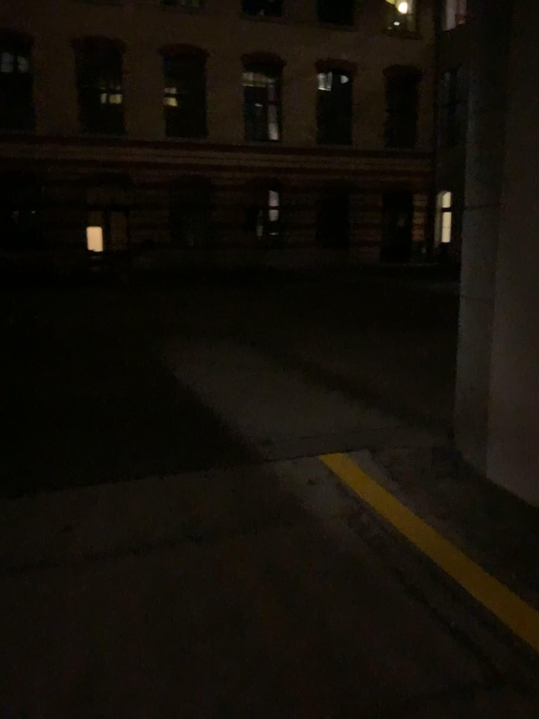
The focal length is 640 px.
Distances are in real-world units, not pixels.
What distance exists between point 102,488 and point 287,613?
56.6 inches

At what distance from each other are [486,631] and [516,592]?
10.3 inches

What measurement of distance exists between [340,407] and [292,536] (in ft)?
6.72

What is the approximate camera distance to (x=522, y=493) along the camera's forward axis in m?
3.18

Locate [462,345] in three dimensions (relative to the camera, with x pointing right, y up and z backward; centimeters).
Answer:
(112, 8, -370)

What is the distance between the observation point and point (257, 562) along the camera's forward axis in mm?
2695

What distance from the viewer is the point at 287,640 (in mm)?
2222

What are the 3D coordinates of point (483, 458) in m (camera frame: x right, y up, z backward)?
(1.20, -0.55, -3.57)

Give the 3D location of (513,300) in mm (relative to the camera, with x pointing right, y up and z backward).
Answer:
(1200, 290, -3127)

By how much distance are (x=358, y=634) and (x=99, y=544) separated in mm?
1214

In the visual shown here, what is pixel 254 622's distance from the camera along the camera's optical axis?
2.31 metres

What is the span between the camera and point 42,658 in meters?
2.13

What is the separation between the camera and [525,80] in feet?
9.68

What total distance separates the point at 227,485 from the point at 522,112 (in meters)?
2.37

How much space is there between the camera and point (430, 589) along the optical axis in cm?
251

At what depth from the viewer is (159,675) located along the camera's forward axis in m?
2.06

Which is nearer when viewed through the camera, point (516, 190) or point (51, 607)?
point (51, 607)

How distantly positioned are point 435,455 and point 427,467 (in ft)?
0.59

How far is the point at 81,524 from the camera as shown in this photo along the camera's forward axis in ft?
9.89
